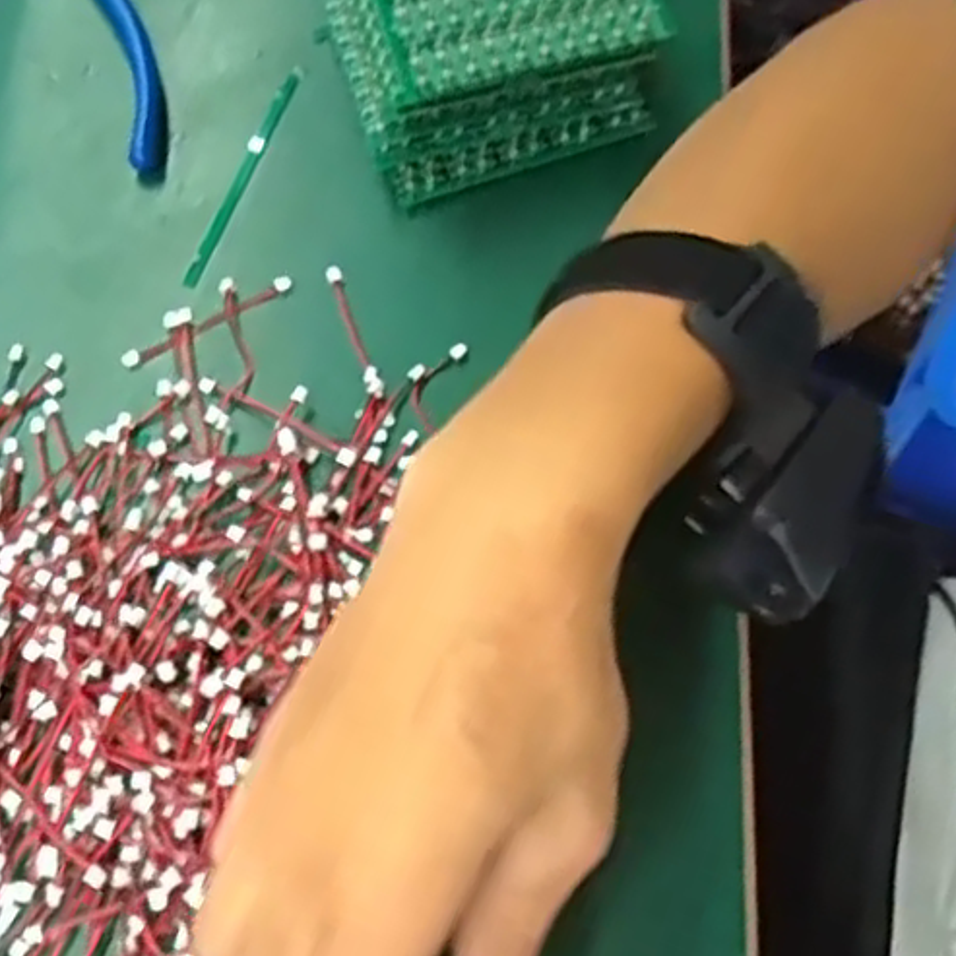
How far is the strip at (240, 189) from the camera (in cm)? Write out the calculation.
Edge pixels: (296, 71), (184, 286)
Real size ~ 8.0 cm
Apparent size = sqrt((296 - 184)**2 + (286 - 71)**2) = 242 px
Focal length ~ 1200 px
Depth = focal length * real size / apparent size = 1200 * 8.0 / 242 = 39.7 cm
